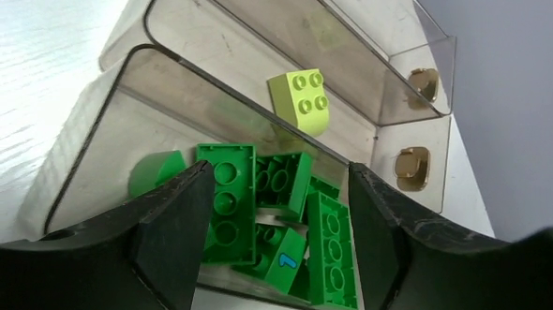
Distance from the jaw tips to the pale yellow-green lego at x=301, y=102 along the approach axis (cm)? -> 8 cm
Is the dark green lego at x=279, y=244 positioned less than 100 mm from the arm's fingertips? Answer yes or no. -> yes
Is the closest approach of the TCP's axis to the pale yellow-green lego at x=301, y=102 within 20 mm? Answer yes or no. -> no
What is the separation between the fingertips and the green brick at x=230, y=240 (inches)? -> 2 in
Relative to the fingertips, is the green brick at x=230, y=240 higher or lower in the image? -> lower
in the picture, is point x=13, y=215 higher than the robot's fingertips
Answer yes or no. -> no
